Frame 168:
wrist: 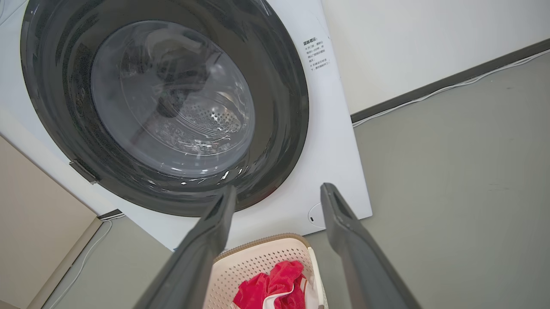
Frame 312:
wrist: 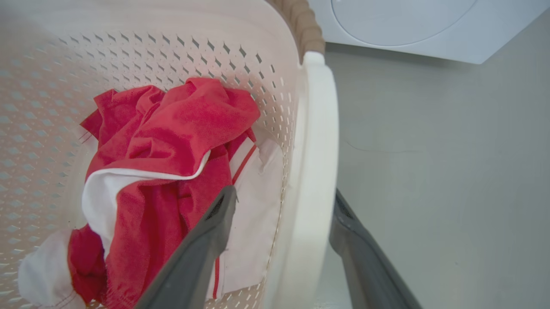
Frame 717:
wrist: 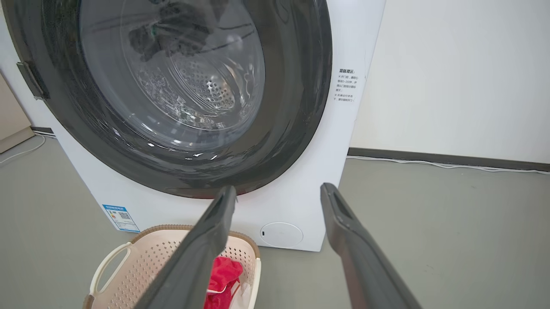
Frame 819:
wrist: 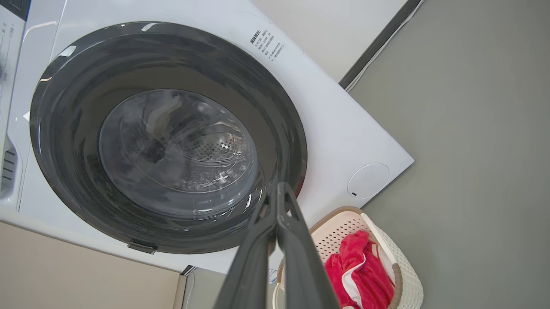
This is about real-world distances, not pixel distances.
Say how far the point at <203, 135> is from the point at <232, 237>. 10.1 inches
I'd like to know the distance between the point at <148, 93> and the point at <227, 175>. 8.8 inches
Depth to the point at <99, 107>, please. 12.7 inches
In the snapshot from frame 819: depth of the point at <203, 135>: 16.9 inches
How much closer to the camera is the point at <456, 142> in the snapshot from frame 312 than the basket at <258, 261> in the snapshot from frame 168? 13.4 inches
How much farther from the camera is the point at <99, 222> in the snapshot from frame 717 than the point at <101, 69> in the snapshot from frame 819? 15.2 inches
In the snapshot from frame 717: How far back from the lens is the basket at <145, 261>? 18.7 inches
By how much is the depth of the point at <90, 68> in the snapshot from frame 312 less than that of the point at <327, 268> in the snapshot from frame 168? 12.2 inches
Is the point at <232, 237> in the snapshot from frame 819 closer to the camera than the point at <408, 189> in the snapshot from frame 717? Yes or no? yes
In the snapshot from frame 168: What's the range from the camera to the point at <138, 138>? 17.5 inches
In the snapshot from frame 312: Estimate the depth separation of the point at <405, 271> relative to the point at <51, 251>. 1.9 inches
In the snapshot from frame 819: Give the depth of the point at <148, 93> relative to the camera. 13.6 inches
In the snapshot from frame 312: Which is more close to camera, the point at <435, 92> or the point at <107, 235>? the point at <107, 235>
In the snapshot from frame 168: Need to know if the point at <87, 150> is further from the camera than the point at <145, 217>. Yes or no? no
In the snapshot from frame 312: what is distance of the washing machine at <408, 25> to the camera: 6.8 inches
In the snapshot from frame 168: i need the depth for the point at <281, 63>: 12.1 inches
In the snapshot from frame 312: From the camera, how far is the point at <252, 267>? 6.8 inches
